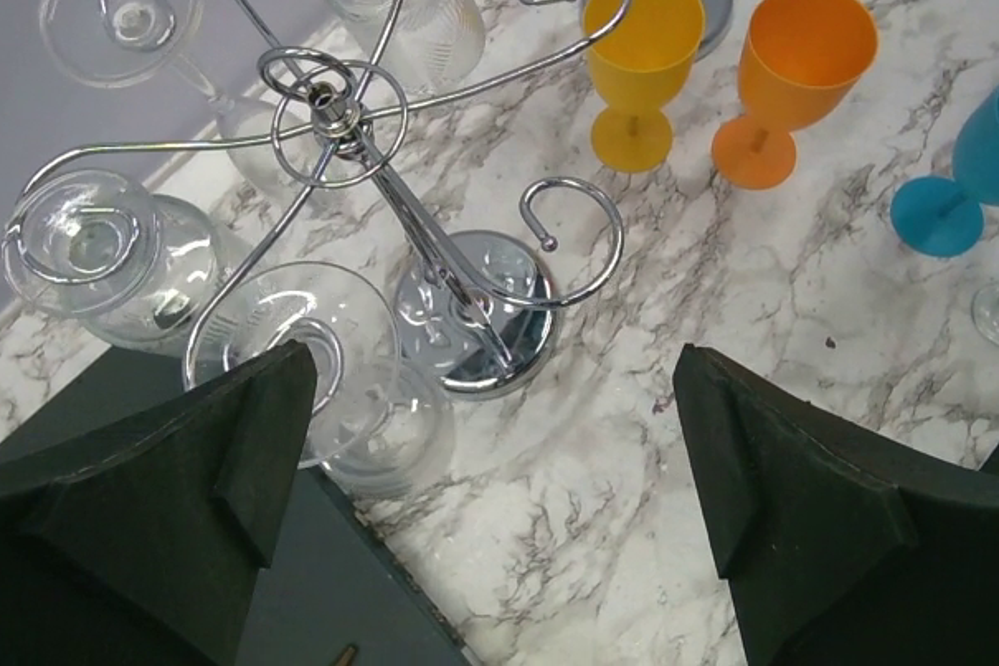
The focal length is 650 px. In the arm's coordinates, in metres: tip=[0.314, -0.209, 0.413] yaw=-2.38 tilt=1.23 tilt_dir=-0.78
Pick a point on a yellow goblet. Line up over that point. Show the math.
Yellow goblet: at (628, 76)
Going straight down, the gripper lands at: (557, 471)
Gap right in the picture ≈ 0.061 m
Gap up in the picture ≈ 0.248 m
Picture right, in the arm's axes = (cos(yaw), sin(yaw)) = (cos(-2.38), sin(-2.38)) = (-0.724, -0.690)
Picture up, in the arm's axes = (-sin(yaw), cos(yaw)) = (0.690, -0.724)
Move = gap right · picture right + gap up · picture up = 0.061 · (-0.724, -0.690) + 0.248 · (0.690, -0.724) = (0.127, -0.222) m
New position = tip + move = (0.314, -0.209) + (0.127, -0.222) = (0.441, -0.431) m
Length of the move = √(0.127² + (-0.222)²) = 0.256 m
Lined up already (within 0.02 m)? 0.256 ≥ 0.02, so no
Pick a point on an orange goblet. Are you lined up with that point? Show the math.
Orange goblet: at (811, 32)
Going straight down, the gripper lands at: (557, 471)
Gap right in the picture ≈ 0.196 m
Gap up in the picture ≈ 0.294 m
Picture right, in the arm's axes = (cos(yaw), sin(yaw)) = (cos(-2.38), sin(-2.38)) = (-0.724, -0.690)
Picture up, in the arm's axes = (-sin(yaw), cos(yaw)) = (0.690, -0.724)
Move = gap right · picture right + gap up · picture up = 0.196 · (-0.724, -0.690) + 0.294 · (0.690, -0.724) = (0.061, -0.348) m
New position = tip + move = (0.314, -0.209) + (0.061, -0.348) = (0.375, -0.557) m
Length of the move = √(0.061² + (-0.348)²) = 0.353 m
Lined up (within 0.02 m)? 0.353 ≥ 0.02, so no
